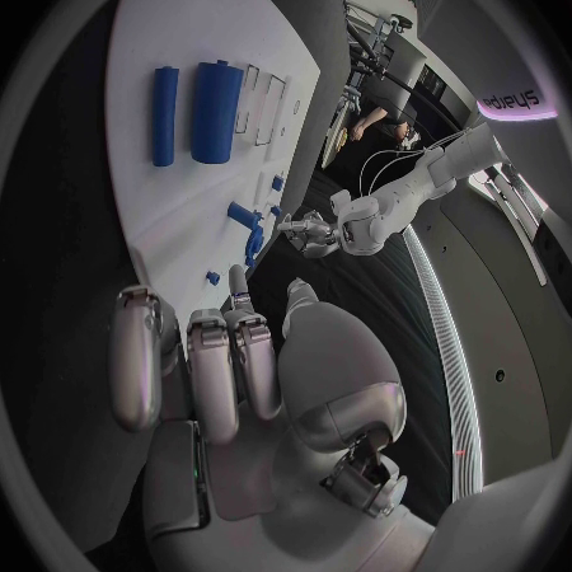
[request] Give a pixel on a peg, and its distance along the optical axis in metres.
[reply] (242, 216), 0.195 m
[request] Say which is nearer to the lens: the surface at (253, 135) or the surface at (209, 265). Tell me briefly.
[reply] The surface at (253, 135), I think.
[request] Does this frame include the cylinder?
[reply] yep
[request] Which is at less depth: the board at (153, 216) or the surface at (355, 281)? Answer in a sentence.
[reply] The board at (153, 216) is closer.
